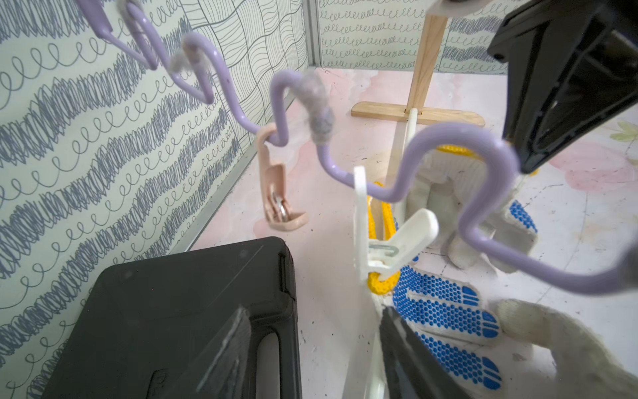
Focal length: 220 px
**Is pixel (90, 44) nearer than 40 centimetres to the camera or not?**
Yep

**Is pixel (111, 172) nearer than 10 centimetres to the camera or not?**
Nope

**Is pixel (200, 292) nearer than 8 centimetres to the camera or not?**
Nope

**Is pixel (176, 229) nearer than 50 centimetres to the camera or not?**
Yep

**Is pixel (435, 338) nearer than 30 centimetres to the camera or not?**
Yep

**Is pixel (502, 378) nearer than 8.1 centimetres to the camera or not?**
Nope

